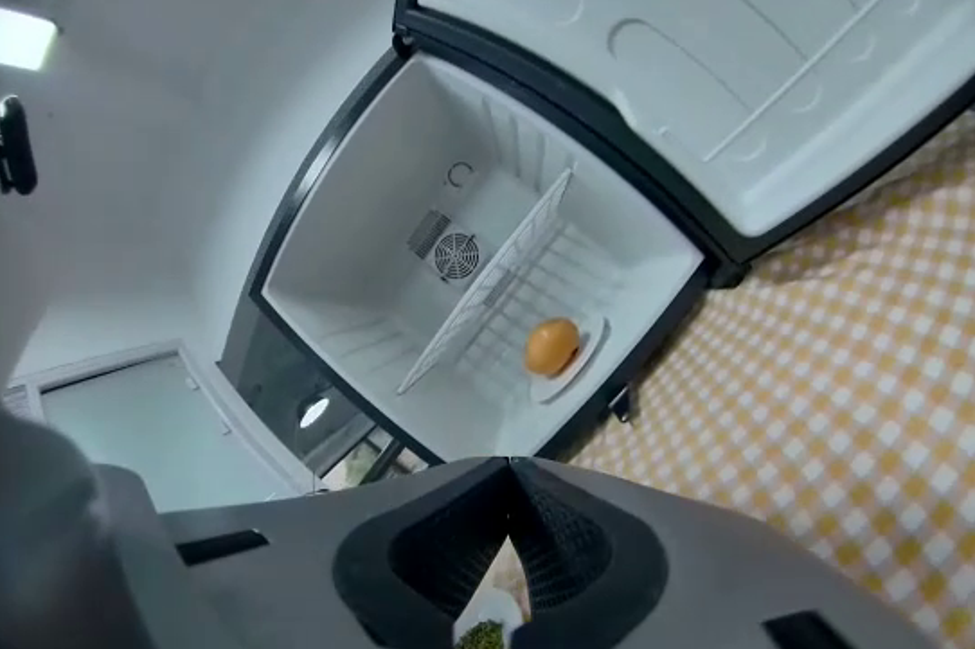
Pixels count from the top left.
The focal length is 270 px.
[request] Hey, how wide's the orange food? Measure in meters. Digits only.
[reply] 0.072
